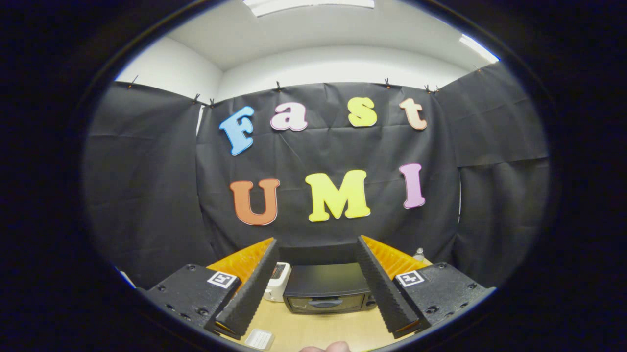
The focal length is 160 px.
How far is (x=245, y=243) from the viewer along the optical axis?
0.80 m

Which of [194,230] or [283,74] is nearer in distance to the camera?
[194,230]

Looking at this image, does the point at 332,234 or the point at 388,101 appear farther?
the point at 388,101

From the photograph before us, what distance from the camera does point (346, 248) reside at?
80.8 centimetres

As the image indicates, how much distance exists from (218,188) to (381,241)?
1061mm

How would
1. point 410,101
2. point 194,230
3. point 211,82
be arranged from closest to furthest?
point 194,230, point 410,101, point 211,82

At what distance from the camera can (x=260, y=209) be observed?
84.4 centimetres

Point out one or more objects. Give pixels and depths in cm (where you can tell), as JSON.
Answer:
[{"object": "black toaster oven", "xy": [327, 288], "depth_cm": 40.9}, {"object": "white pop-up toaster", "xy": [277, 282], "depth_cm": 47.2}, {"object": "small pale card", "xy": [258, 339]}, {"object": "wooden table", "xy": [318, 330]}, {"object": "food", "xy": [325, 347]}]

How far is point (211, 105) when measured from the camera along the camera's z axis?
2.950 ft

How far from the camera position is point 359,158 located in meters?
0.91

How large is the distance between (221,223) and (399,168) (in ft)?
3.83

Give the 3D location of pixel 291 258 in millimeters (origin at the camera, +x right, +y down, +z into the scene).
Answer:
(-153, 538, 795)

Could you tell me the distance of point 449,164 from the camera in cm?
83.4

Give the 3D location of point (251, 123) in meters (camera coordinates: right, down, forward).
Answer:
(-0.438, -0.412, 0.915)

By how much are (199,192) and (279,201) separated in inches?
21.56

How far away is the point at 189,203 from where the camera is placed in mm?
704

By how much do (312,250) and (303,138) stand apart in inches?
29.70

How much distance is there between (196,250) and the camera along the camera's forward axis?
2.127 feet
